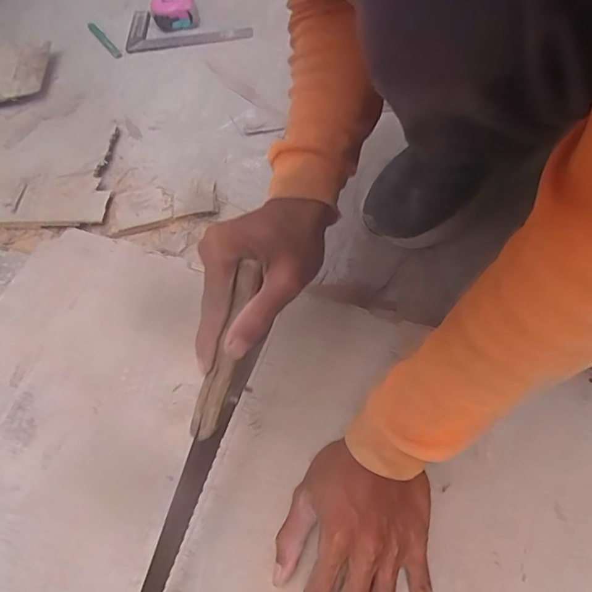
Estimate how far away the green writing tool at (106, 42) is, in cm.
82.8
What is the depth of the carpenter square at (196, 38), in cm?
81.6
